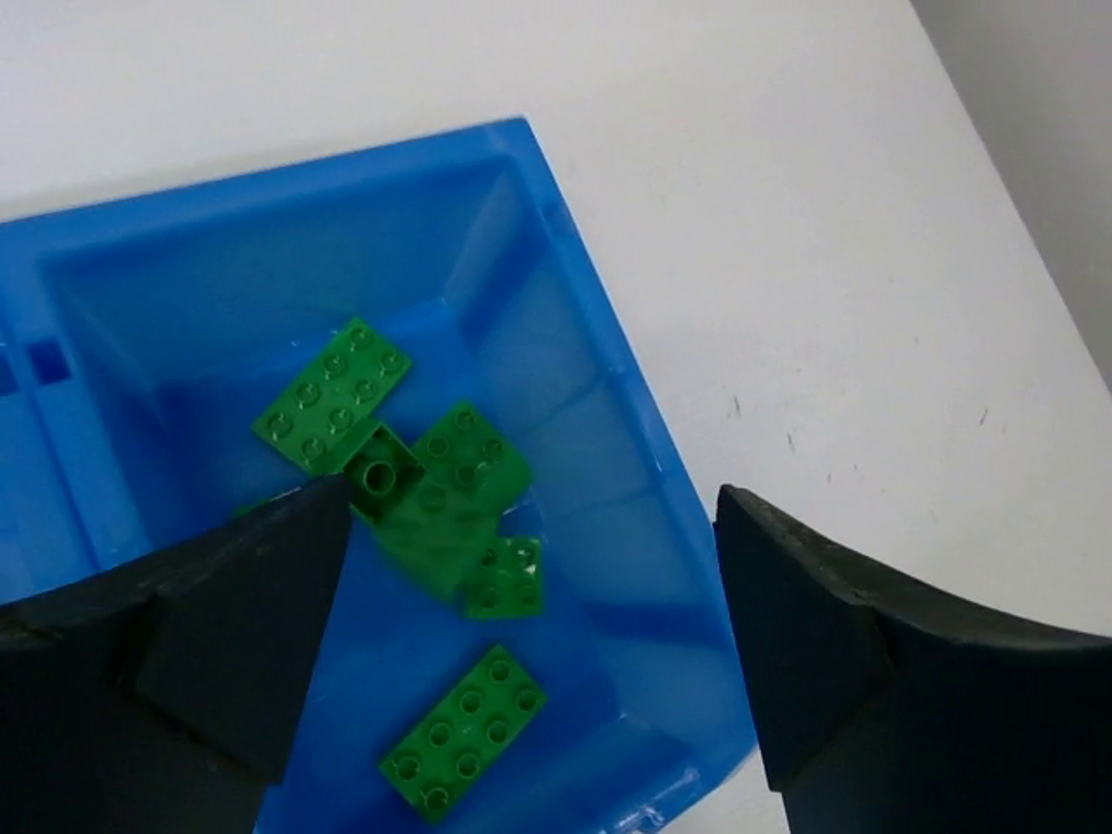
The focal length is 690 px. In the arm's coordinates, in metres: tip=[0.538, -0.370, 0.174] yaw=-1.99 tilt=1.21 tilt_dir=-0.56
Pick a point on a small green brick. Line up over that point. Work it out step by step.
Small green brick: at (489, 708)
Going straight down, the gripper lands at: (430, 554)
Gap right in the picture ≈ 0.031 m
Gap up in the picture ≈ -0.056 m
Picture right, in the arm's axes = (cos(yaw), sin(yaw)) = (cos(-1.99), sin(-1.99)) = (-0.407, -0.913)
Picture up, in the arm's axes = (-sin(yaw), cos(yaw)) = (0.913, -0.407)
Move = gap right × picture right + gap up × picture up = 0.031 × (-0.407, -0.913) + (-0.056) × (0.913, -0.407) = (-0.064, -0.006) m
New position = tip + move = (0.538, -0.370) + (-0.064, -0.006) = (0.474, -0.376) m
Length of the move = √((-0.064)² + (-0.006)²) = 0.064 m
Lined up before the move (within 0.02 m)? 0.064 ≥ 0.02, so no
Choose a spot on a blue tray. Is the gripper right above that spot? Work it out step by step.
Blue tray: at (160, 313)
Going straight down, the gripper lands at: (430, 554)
Gap right in the picture ≈ -0.095 m
Gap up in the picture ≈ 0.065 m
Picture right, in the arm's axes = (cos(yaw), sin(yaw)) = (cos(-1.99), sin(-1.99)) = (-0.407, -0.913)
Picture up, in the arm's axes = (-sin(yaw), cos(yaw)) = (0.913, -0.407)
Move = gap right × picture right + gap up × picture up = -0.095 × (-0.407, -0.913) + 0.065 × (0.913, -0.407) = (0.098, 0.060) m
New position = tip + move = (0.538, -0.370) + (0.098, 0.060) = (0.636, -0.310) m
Length of the move = √(0.098² + 0.060²) = 0.115 m
Lined up (within 0.02 m)? 0.115 ≥ 0.02, so no
